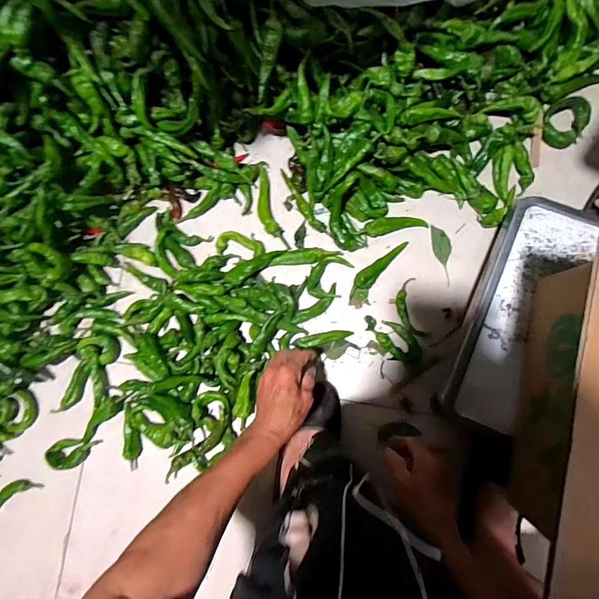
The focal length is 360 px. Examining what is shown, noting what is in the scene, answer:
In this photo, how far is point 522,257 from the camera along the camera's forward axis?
0.497 metres

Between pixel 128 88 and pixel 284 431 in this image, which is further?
pixel 128 88

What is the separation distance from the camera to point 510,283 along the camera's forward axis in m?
0.497

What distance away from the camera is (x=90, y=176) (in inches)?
23.05

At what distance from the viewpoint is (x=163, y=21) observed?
446 mm

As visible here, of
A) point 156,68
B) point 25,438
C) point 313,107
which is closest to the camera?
point 156,68

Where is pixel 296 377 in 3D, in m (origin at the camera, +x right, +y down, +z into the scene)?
(-0.004, 0.101, 0.470)

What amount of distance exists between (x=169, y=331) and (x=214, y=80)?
1.327 feet

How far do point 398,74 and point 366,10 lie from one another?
3.82 inches

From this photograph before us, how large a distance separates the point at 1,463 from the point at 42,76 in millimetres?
621

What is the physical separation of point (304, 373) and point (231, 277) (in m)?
0.206

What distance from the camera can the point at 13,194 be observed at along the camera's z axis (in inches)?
21.32

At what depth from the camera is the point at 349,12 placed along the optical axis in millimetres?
519

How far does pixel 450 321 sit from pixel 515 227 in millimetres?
172

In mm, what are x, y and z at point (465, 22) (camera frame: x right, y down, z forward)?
(252, -422, 550)

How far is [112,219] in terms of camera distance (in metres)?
0.631

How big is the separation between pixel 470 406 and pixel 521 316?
13.8cm

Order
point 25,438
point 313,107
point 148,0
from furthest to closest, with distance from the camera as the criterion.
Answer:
point 25,438
point 313,107
point 148,0

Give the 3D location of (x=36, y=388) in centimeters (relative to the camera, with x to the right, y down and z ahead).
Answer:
(-46.4, 15.8, 63.8)

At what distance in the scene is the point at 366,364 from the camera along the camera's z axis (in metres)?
0.592

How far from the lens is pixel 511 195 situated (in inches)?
22.76

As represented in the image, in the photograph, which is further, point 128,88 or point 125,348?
point 125,348

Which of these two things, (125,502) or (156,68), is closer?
(156,68)
